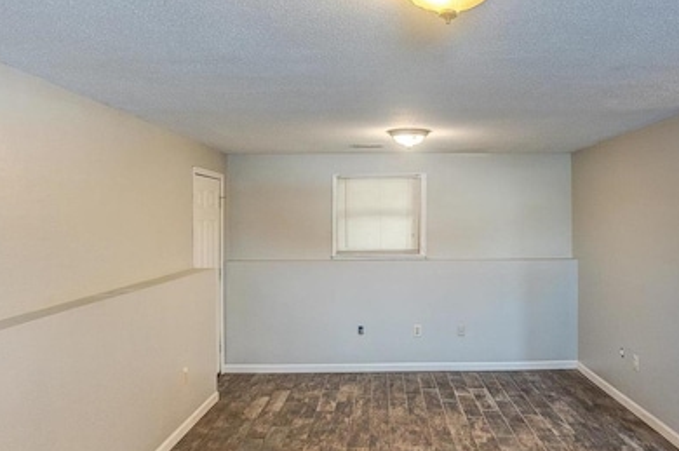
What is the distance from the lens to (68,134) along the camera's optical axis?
120 inches

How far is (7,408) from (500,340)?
4633mm

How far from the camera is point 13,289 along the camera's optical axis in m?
2.51

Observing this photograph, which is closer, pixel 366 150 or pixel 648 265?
pixel 648 265

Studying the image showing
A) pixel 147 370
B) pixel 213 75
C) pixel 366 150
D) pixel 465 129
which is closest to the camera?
pixel 213 75

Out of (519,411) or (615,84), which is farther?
(519,411)

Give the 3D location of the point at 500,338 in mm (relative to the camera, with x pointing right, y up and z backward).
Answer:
(1738, -1217, -5717)

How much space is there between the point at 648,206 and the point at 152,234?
3715 millimetres

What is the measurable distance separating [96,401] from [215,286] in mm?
2049

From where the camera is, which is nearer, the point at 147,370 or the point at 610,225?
the point at 147,370

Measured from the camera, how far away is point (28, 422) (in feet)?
7.79

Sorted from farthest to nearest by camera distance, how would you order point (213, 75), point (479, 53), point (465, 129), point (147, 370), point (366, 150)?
point (366, 150) > point (465, 129) > point (147, 370) > point (213, 75) > point (479, 53)

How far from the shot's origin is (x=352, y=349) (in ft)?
19.1

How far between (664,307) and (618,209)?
1.13m

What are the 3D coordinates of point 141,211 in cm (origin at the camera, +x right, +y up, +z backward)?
(-133, 9, -388)

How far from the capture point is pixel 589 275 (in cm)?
533

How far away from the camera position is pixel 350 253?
5.99 metres

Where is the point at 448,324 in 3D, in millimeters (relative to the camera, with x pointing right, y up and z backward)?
(1174, -1064, -5742)

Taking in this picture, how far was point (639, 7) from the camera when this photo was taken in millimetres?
1805

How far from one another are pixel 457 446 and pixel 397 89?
7.99ft

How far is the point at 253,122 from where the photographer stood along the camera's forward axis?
408 cm

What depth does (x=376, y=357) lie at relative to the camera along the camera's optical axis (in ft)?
19.0

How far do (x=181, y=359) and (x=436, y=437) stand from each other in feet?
6.43
